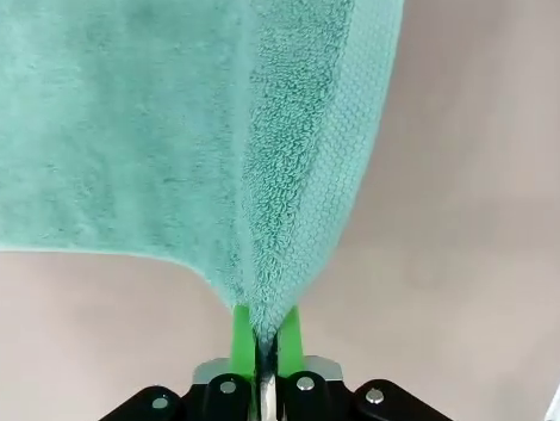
> how far away is the towel seen at <162, 103> from the point at <106, 104>
approximately 3.5 cm
> Could you estimate how far the point at <231, 171> is from the camera?
approximately 23.3 cm
> What's the camera depth reading for the towel seen at <162, 103>?
approximately 22.4 cm
> Which of the point at <106, 389> and the point at <1, 117> is the camera farther from?
the point at <106, 389>
